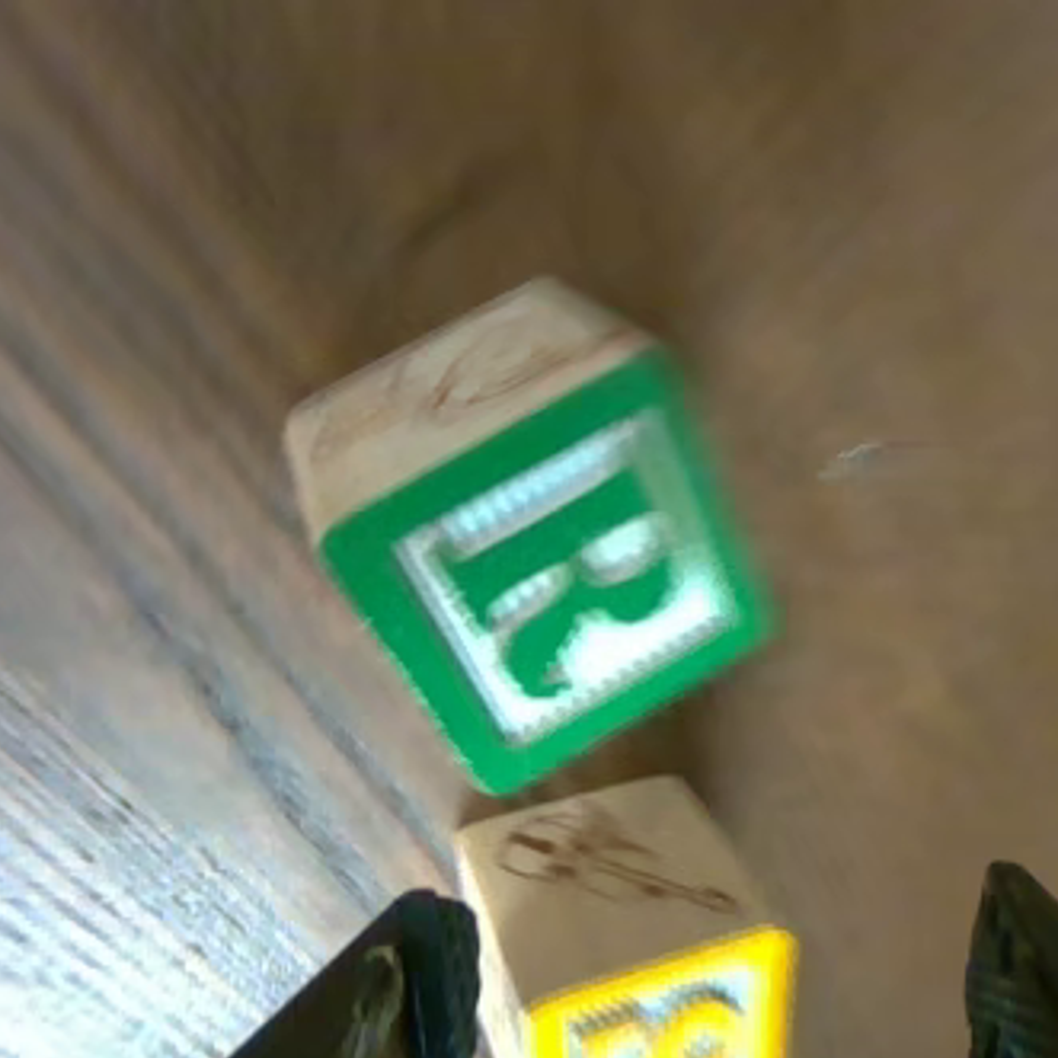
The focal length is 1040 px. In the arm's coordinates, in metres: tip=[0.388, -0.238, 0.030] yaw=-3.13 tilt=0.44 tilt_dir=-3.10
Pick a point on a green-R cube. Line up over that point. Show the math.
Green-R cube: at (503, 477)
Spot straight below the gripper: (538, 719)
Error right in the image ~ -0.011 m
Error up in the image ~ 0.043 m
Image right, in the arm's axes = (cos(yaw), sin(yaw)) = (cos(-3.13), sin(-3.13)) = (-1.000, -0.012)
Image up, in the arm's axes = (-sin(yaw), cos(yaw)) = (0.012, -1.000)
Move = error right * image right + error up * image up = -0.011 * (-1.000, -0.012) + 0.043 * (0.012, -1.000) = (0.012, -0.043) m
Goal = tip + move = (0.388, -0.238) + (0.012, -0.043) = (0.400, -0.281) m
Distance to move = sqrt(0.012**2 + (-0.043)**2) = 0.045 m
Already lined up (within 0.02 m)? 0.045 >= 0.02, so no
